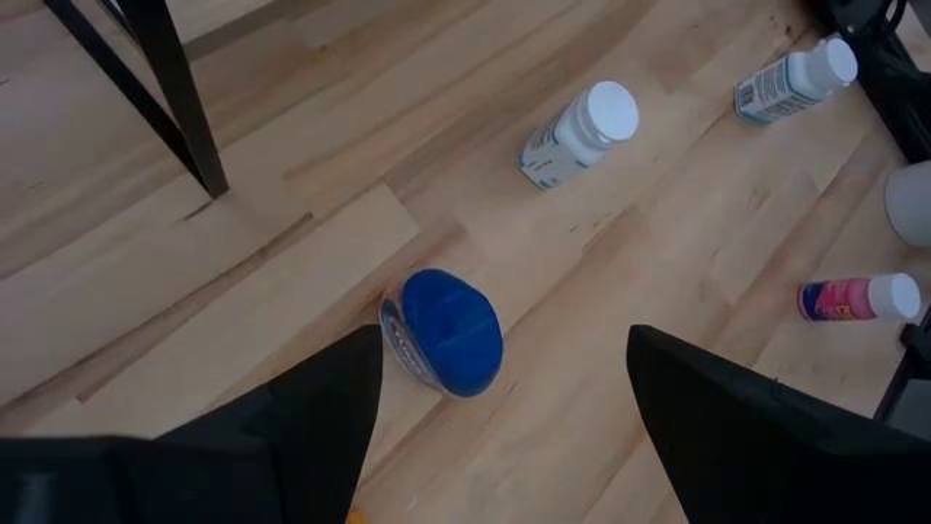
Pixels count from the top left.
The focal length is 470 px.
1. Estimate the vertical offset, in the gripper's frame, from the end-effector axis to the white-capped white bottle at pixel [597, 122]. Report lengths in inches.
Up by 1.6 in.
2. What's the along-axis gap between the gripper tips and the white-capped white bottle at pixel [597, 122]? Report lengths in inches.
7.9 in.
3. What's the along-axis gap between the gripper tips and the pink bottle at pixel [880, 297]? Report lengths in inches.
10.3 in.
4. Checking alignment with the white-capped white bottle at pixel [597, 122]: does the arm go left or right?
Right.
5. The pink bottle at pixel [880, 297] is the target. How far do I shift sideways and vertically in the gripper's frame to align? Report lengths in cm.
Right by 33.3 cm and down by 10.2 cm.
